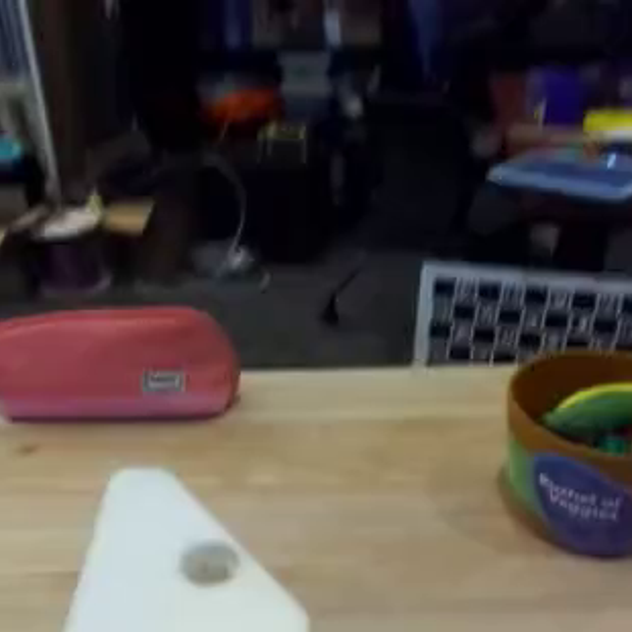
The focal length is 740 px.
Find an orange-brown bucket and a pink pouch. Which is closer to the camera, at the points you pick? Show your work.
Orange-brown bucket: at (596, 474), depth ≈ 47.4 cm
Pink pouch: at (107, 363), depth ≈ 66.7 cm
Comparison: 47.4 < 66.7
Closer to the camera: orange-brown bucket
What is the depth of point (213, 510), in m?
0.582
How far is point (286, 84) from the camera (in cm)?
404.0
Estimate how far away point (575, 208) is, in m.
1.483
